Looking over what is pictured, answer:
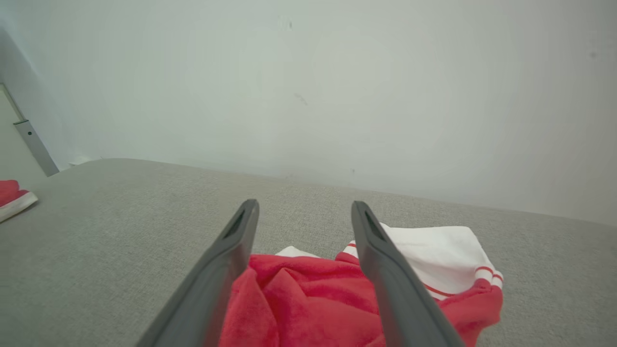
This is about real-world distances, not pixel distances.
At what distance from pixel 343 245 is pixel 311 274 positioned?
0.10 m

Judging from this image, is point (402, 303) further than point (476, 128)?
No

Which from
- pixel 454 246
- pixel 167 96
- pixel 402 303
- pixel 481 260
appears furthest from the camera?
pixel 167 96

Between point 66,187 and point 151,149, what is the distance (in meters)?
0.47

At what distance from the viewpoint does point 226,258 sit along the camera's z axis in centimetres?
7.7

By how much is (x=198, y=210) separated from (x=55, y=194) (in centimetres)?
28.8

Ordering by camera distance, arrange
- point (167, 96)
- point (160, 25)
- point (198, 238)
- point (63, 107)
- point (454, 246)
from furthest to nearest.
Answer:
point (63, 107), point (167, 96), point (160, 25), point (198, 238), point (454, 246)

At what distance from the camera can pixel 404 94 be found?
496mm

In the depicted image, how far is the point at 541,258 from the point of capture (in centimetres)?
24.3

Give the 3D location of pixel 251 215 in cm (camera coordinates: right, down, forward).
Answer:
(-2.3, 1.0, 9.6)

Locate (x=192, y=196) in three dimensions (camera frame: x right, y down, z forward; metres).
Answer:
(-0.173, 0.006, 0.351)

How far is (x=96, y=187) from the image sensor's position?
1.292ft

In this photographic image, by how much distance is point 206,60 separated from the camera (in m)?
0.59

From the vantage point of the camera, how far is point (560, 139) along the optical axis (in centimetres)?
44.7

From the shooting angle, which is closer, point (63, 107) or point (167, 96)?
point (167, 96)

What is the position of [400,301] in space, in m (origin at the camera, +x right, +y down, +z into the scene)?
(0.026, 0.031, 0.065)

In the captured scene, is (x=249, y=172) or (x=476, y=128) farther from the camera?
(x=249, y=172)

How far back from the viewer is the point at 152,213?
315 mm

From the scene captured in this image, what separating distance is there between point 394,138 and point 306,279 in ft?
1.56

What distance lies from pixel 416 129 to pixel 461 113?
0.294ft

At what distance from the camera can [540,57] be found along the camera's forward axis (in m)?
0.40

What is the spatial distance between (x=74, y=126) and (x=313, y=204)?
3.685 ft

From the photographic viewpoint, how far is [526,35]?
0.39 m
